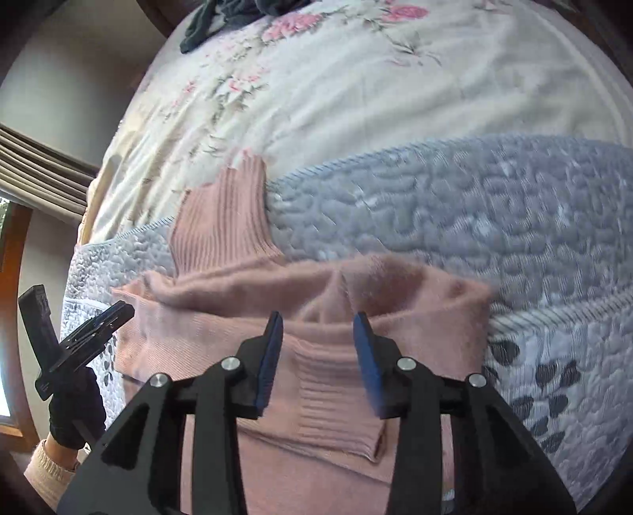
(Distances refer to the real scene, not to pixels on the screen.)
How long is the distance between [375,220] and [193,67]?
68.8cm

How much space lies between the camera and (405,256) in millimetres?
183

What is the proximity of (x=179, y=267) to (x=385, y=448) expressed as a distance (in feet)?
0.979

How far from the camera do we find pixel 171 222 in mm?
329

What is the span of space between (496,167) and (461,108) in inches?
3.11

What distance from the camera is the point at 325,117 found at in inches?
9.95

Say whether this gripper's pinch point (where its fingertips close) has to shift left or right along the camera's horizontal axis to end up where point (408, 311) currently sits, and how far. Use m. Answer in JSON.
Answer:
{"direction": "right", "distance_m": 0.063}

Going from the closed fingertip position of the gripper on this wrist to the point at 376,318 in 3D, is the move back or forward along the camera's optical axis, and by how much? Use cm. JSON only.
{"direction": "forward", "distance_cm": 3.9}

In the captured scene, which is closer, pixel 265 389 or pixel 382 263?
pixel 265 389

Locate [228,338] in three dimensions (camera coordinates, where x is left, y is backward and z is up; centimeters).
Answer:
(9.4, -23.5, -8.4)

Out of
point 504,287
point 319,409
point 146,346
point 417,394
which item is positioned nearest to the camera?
point 417,394

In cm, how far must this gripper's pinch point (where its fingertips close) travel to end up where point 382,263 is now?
6.7

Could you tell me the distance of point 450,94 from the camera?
18.7cm

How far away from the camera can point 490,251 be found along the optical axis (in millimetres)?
150

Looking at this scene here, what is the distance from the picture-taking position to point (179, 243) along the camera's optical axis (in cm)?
27.3

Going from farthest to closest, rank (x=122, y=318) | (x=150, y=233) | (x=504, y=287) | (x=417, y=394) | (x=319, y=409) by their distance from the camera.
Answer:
(x=150, y=233) > (x=122, y=318) > (x=319, y=409) > (x=504, y=287) > (x=417, y=394)

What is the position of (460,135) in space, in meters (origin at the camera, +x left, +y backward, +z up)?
(-0.134, -0.176, 0.116)

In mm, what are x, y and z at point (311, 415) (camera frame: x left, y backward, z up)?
(5, -178, -134)

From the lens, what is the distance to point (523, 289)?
13.1 centimetres

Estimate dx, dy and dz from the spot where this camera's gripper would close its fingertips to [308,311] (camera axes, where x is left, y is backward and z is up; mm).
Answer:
(9, -73, -8)

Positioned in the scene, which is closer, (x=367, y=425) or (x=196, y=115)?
(x=367, y=425)

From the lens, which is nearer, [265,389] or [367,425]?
[265,389]

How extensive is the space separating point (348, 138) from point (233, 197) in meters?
0.150

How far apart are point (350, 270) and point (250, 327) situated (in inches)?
4.78

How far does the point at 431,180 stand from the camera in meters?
0.182

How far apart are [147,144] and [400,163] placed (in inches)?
22.82

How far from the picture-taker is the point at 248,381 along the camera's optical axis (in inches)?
2.77
